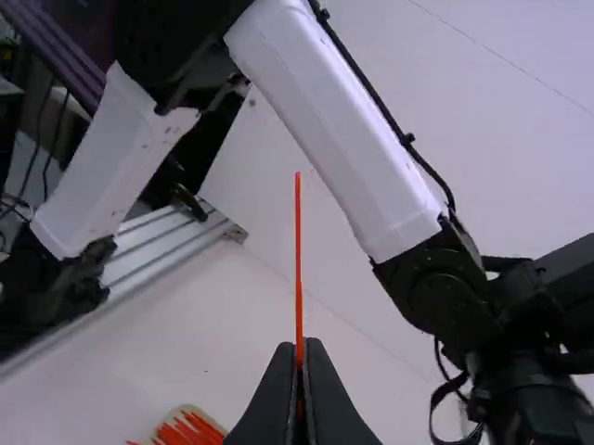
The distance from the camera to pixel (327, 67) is 21.9 cm.
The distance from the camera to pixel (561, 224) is 66.3 cm.
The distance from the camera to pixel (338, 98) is 22.3 cm.
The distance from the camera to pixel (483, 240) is 71.1 cm.
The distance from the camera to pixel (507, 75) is 61.9 cm.
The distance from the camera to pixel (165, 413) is 46.8 cm.
